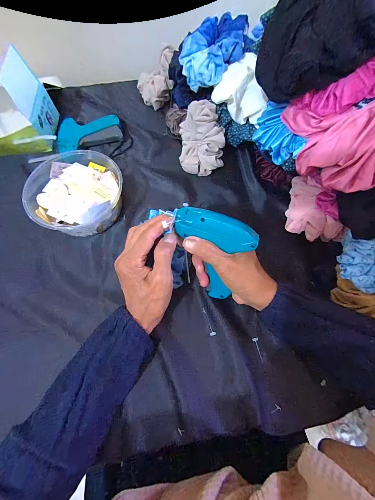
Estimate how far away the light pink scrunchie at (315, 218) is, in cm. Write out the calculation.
Endpoints: (309, 176), (309, 241)
Real span ≈ 9.6 cm
Apparent span = 241 − 176 = 65 px
Focal length ≈ 220 px
Distance from the camera = focal length × real span ÷ apparent span = 220 × 9.6 ÷ 65 = 32.5 cm
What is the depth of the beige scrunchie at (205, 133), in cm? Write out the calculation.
Endpoints: (202, 100), (202, 176)
Real span ≈ 13.3 cm
Apparent span = 176 − 100 = 76 px
Distance from the camera = focal length × real span ÷ apparent span = 220 × 13.3 ÷ 76 = 38.5 cm
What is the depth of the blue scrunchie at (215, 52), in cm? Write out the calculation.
Endpoints: (247, 15), (185, 77)
Real span ≈ 14.0 cm
Apparent span = √((247 − 185)² + (77 − 15)²) = 88 px
Distance from the camera = focal length × real span ÷ apparent span = 220 × 14.0 ÷ 88 = 35.0 cm
